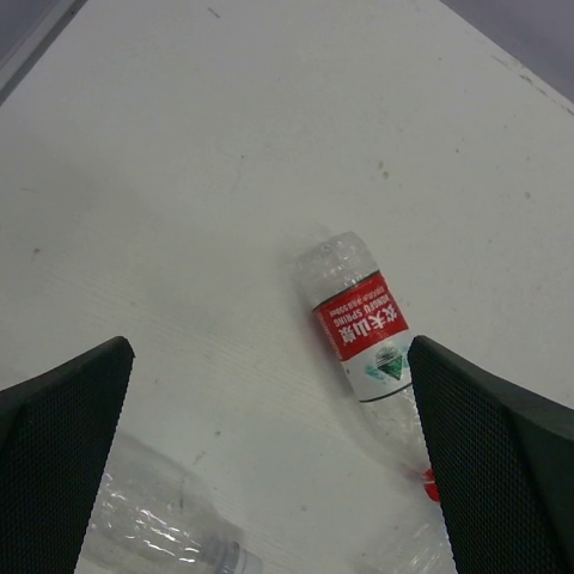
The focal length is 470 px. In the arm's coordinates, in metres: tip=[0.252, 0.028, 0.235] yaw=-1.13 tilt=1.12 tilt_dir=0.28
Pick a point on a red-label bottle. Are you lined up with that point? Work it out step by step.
Red-label bottle: pixel (359, 323)
Where the gripper would land if lowered straight down: (181, 392)
Gap right in the picture ≈ 0.122 m
Gap up in the picture ≈ 0.050 m
Picture right, in the arm's axes = (cos(yaw), sin(yaw)) = (cos(-1.13), sin(-1.13)) = (0.427, -0.904)
Picture up, in the arm's axes = (-sin(yaw), cos(yaw)) = (0.904, 0.427)
Move = gap right × picture right + gap up × picture up = 0.122 × (0.427, -0.904) + 0.050 × (0.904, 0.427) = (0.097, -0.089) m
Target = tip + move = (0.252, 0.028) + (0.097, -0.089) = (0.349, -0.061) m
Distance to move = √(0.097² + (-0.089)²) = 0.132 m
Lined up (within 0.02 m)? 0.132 ≥ 0.02, so no
